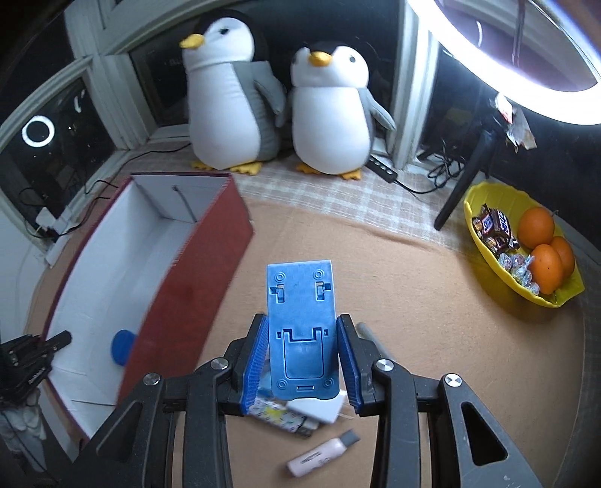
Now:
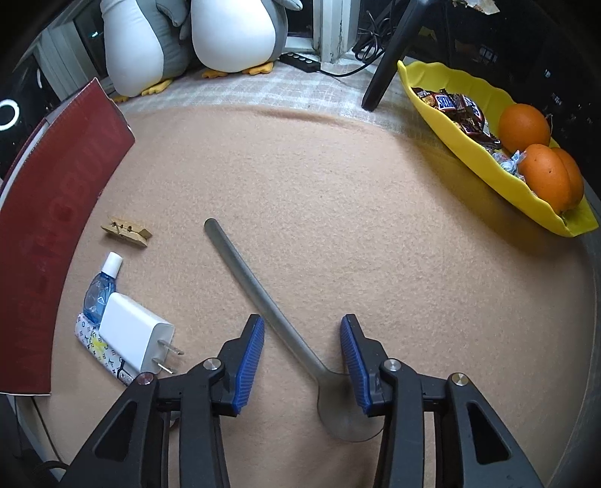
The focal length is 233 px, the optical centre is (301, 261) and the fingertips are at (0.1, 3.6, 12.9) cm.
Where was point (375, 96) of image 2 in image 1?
[444, 219]
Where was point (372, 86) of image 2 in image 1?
[443, 213]
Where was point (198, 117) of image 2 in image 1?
[317, 225]
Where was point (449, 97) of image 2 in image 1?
[490, 215]
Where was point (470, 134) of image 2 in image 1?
[501, 247]
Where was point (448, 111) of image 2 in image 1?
[489, 231]
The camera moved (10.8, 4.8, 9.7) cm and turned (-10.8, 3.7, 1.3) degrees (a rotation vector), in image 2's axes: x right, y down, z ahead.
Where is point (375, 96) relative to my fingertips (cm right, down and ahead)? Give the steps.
Same point in image 1: (444, 219)
Lens distortion: too large to triangulate
Depth by eye ≈ 17.8 cm
Right of the camera ≈ 7.2 cm
Down from the camera ≈ -16.2 cm
From the fingertips = (right, down, depth) - fingertips = (7.2, -16.2, 17.8) - (0.1, 3.6, 12.9) = (7.1, -19.8, 4.9) cm
Between the fingers? no
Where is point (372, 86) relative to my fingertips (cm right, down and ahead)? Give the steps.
Same point in image 1: (443, 213)
Lens distortion: too large to triangulate
Depth by eye ≈ 17.1 cm
Right of the camera ≈ 6.9 cm
Down from the camera ≈ -16.9 cm
From the fingertips = (right, down, depth) - fingertips = (6.9, -16.9, 17.1) - (0.1, 3.6, 12.9) = (6.8, -20.5, 4.2) cm
Between the fingers? no
